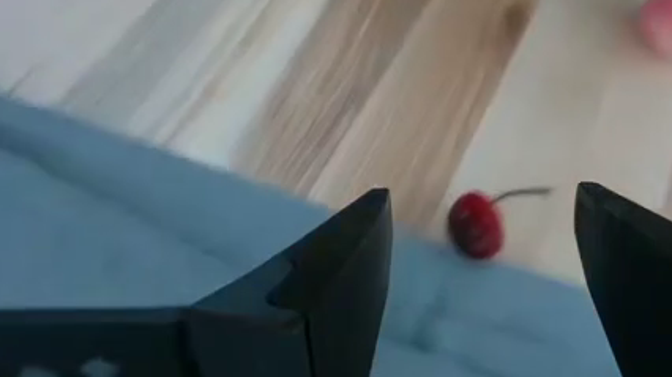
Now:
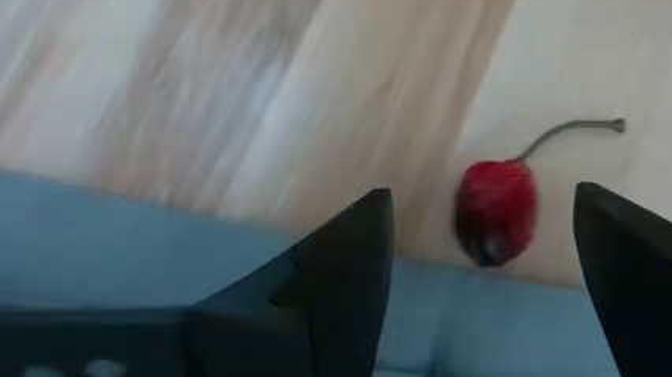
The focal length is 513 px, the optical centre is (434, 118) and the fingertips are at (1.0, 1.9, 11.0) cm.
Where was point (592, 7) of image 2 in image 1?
[539, 109]
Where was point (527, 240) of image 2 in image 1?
[497, 249]
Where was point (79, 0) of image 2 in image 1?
[237, 63]
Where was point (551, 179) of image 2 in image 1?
[509, 219]
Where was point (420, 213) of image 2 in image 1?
[426, 223]
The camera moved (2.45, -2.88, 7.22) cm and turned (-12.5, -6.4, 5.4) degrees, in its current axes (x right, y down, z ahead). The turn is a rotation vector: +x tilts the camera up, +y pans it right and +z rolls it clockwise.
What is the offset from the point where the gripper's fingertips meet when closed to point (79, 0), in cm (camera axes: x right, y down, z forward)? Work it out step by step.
Same point in image 1: (237, 63)
Lens distortion: small
Corrected for the turn = (237, 63) rotated by (12.5, 6.4, -5.4) degrees = (284, -34)
Disparity in x = 284 - 79 = 205 px
Pixels from centre = 284 - 434 = -150 px
Depth = (focal length × move right - pixels from centre × move ahead) / disparity = (513 × 2.45 - (-150) × 7.22) / 205 = (1256.85 - (-1083)) / 205 = 2339.85 / 205 = 11.4 cm
Right of the camera = (x - centre x) × depth / focal length = (79 - 434) × 11.4 / 513 = -7.9 cm
Down from the camera = (y - centre y) × depth / focal length = (0 - 118) × 11.4 / 513 = -2.6 cm
Offset = (right, down, depth) - fingertips = (-7.9, -2.6, 11.4) - (1.0, 1.9, 11.0) = (-8.9, -4.5, 0.4) cm
Is that point where the fingertips would close? no
